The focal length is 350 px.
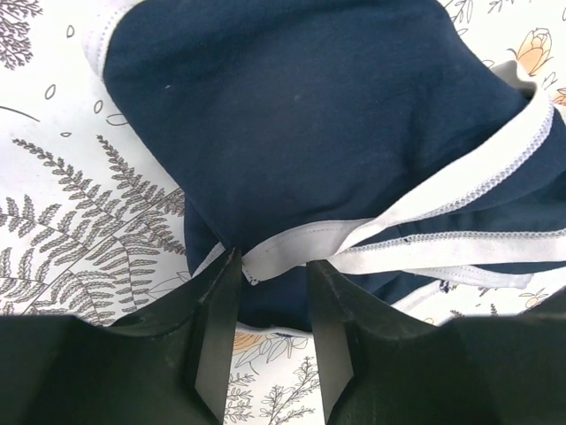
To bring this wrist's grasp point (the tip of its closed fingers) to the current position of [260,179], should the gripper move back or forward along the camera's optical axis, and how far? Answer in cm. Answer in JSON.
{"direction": "back", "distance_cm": 2.4}

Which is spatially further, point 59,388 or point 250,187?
point 250,187

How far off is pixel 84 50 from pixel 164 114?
0.03 metres

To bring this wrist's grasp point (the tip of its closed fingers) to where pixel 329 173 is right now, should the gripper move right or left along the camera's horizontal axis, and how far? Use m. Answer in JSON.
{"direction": "right", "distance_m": 0.020}

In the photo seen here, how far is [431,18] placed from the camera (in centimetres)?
10.5

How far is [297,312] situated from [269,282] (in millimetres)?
24

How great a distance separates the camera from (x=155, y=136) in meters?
0.12

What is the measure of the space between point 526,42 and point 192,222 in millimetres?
161

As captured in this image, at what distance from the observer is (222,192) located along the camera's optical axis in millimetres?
127

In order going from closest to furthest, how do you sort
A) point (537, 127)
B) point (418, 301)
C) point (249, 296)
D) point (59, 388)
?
point (59, 388)
point (537, 127)
point (249, 296)
point (418, 301)

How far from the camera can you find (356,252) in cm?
14.1

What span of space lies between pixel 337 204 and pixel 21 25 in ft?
0.40

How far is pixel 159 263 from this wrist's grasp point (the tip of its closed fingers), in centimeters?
5.1

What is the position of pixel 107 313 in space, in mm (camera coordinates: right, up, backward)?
(-78, -45, -159)

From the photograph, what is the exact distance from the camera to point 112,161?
13.2 centimetres

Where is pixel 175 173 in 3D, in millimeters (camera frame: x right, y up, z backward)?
(-36, 15, -124)

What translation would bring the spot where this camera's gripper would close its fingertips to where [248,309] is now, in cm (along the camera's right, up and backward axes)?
(-1.1, -2.5, -1.0)

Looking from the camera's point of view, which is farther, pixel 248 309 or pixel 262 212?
pixel 248 309

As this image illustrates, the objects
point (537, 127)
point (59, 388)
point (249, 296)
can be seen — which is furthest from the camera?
point (249, 296)

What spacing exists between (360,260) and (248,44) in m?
0.09

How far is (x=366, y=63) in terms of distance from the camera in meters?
0.11

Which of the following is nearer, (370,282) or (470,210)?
(470,210)

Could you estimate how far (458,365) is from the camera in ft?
0.11

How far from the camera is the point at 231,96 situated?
112mm

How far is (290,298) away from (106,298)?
0.273 feet

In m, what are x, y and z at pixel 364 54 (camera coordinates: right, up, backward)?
(0.028, 0.051, -0.108)

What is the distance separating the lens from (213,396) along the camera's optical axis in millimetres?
90
